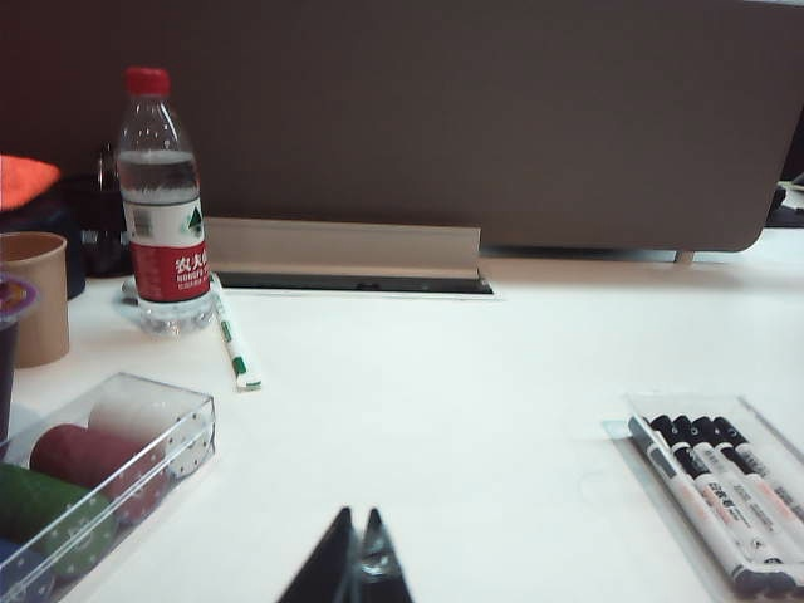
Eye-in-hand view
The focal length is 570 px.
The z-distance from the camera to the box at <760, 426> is 41.9 centimeters.
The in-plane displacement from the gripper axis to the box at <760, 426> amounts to 26.1 centimeters to the right and 20.3 centimeters down.
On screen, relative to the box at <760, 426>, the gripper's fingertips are lower.
